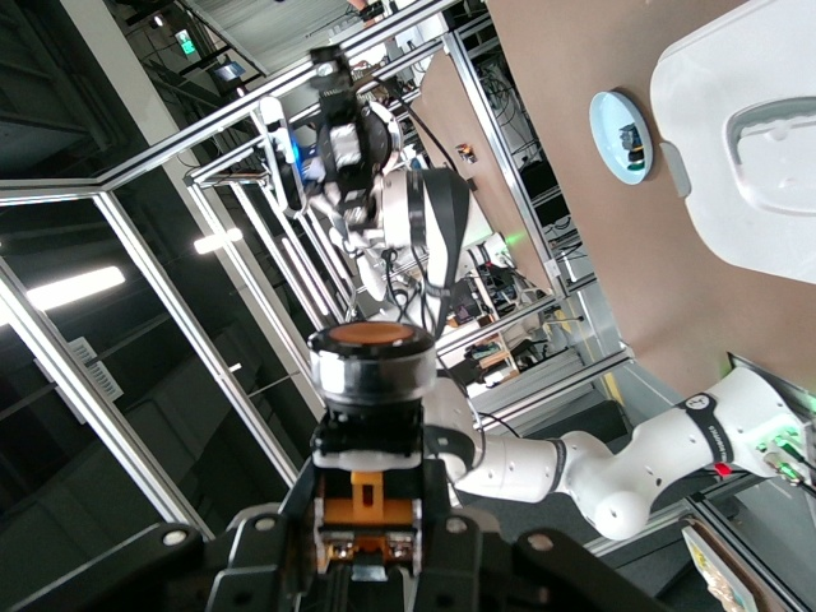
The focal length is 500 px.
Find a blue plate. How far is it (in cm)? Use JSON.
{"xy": [613, 111], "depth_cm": 89.5}
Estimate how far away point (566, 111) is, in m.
1.132
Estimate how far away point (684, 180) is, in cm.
53.6
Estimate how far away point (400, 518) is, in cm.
13.1
